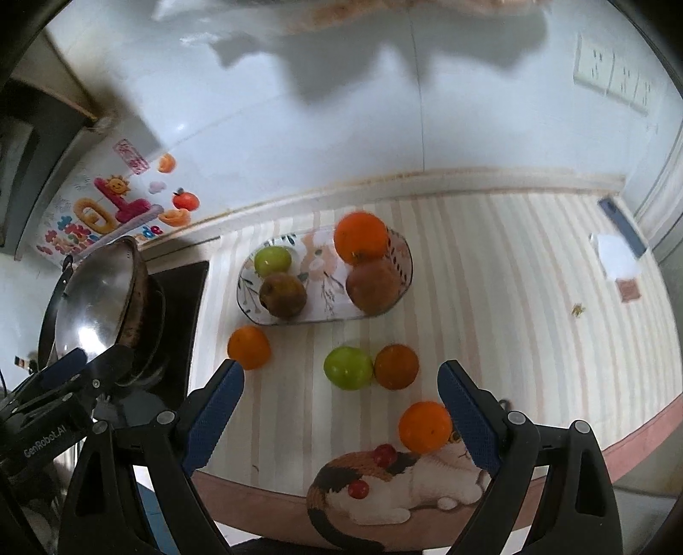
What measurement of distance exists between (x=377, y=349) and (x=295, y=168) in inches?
12.05

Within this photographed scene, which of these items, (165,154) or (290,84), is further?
(165,154)

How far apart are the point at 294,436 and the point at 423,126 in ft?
1.556

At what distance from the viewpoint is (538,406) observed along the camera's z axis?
0.819 feet

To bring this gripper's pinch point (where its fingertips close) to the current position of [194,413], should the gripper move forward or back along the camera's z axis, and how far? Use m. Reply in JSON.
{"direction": "back", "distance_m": 0.060}

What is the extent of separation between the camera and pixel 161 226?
1.584 ft

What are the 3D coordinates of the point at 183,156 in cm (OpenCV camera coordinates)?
(-25.8, -21.9, 33.4)

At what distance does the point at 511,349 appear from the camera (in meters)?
0.294

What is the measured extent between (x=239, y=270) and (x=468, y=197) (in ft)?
1.435

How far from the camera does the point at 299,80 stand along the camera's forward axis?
0.826ft

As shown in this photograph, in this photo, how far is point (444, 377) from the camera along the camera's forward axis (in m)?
0.100

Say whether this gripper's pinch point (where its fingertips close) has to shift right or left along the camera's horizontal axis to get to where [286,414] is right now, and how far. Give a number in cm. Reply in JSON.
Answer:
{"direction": "left", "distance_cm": 7.6}

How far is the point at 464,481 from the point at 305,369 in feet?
0.880

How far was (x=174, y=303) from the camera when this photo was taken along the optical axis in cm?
46.3

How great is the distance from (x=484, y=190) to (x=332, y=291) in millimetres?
334

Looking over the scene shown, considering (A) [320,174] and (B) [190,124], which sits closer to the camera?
(B) [190,124]

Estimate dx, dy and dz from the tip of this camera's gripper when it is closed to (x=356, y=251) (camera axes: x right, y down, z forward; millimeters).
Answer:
(18, -86, 205)

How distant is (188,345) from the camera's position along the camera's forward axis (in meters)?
0.412

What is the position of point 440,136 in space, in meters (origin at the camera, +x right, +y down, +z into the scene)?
(0.151, -0.233, 0.329)

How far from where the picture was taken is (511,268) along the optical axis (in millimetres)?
339

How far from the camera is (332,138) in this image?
342mm

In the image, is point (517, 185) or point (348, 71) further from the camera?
point (517, 185)

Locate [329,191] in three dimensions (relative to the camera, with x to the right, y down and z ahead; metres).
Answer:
(-0.020, -0.171, 0.432)

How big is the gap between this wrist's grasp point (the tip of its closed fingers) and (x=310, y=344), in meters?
0.245

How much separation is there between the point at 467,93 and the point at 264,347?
45.9 centimetres

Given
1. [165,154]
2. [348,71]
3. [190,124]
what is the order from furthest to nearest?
[165,154]
[190,124]
[348,71]

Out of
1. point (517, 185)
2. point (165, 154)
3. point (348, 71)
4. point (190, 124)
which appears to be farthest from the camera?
point (517, 185)
